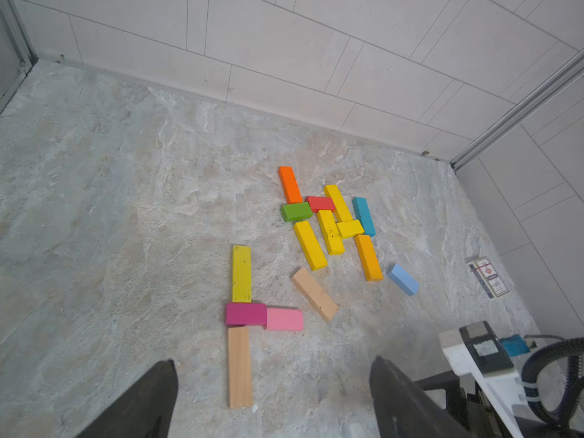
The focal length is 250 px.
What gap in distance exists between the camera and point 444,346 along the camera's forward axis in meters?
0.24

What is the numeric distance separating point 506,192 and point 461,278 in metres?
0.33

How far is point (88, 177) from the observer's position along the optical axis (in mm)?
360

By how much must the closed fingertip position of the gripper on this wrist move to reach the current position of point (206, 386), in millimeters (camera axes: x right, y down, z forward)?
(-101, 142, 197)

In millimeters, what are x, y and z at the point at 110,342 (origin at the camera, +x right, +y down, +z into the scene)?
(-220, 140, 274)

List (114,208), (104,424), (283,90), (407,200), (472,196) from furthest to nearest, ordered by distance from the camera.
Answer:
(472,196)
(407,200)
(283,90)
(114,208)
(104,424)

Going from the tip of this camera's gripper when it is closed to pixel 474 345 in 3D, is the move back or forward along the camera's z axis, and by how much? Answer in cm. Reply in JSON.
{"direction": "forward", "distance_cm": 13.9}

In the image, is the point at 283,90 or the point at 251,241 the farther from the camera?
the point at 283,90

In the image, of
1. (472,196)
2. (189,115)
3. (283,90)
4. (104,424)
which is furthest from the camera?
(472,196)

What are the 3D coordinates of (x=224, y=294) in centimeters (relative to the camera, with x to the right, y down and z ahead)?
(-10.1, 10.6, 35.3)

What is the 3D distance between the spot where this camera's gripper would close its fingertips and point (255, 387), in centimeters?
26.9

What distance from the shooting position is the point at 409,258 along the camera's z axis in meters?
0.53

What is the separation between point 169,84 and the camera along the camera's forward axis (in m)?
0.54

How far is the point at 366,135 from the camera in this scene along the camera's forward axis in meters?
0.73

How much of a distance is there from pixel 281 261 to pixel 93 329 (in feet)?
0.88

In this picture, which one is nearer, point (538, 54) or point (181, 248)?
point (181, 248)

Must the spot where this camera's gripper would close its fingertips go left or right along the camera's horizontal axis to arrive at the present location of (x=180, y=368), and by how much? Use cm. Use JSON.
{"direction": "left", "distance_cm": 13.3}

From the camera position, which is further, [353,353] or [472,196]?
[472,196]

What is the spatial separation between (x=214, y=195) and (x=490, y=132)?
812mm

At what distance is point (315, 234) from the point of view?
470mm

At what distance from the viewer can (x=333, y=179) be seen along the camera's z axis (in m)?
0.57

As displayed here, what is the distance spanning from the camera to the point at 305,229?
45.1cm

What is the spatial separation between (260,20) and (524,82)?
658 millimetres

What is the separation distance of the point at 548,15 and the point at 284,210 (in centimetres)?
64.6

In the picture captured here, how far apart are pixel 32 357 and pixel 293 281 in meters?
0.33

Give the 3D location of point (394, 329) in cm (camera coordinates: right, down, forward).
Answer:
(17.7, 18.2, 43.3)

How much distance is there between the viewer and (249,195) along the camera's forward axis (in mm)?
457
